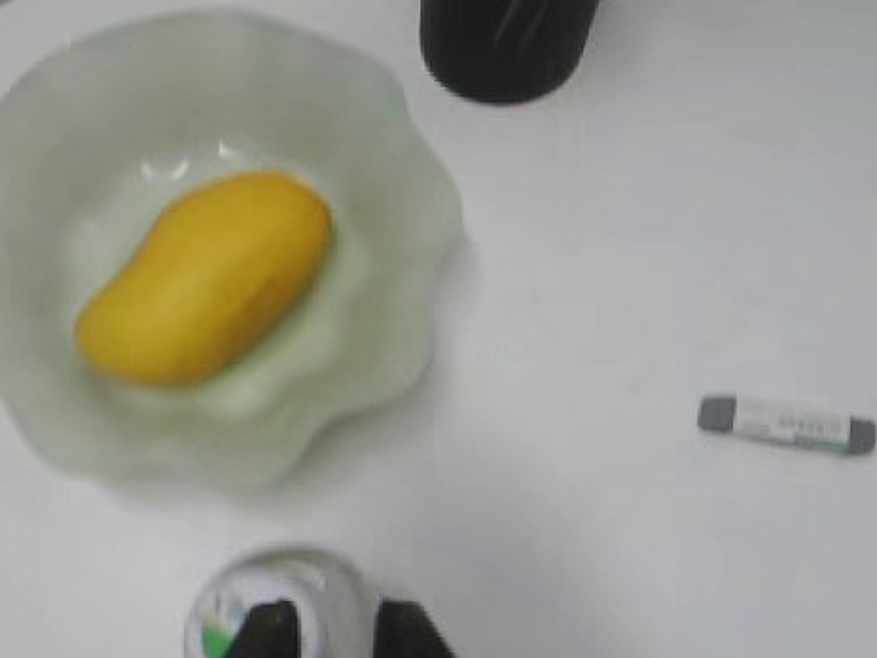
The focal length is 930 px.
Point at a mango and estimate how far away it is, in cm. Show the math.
Pixel: (226, 260)
Edges: (128, 380), (293, 180)
Size in the image = sqrt((293 - 128)**2 + (380 - 180)**2) = 259 px
True size ~ 10.6 cm
Distance = focal length * true size / size in the image = 930 * 10.6 / 259 = 38.1 cm
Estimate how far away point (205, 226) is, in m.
0.37
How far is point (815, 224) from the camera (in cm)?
41.1
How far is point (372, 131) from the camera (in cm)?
38.9
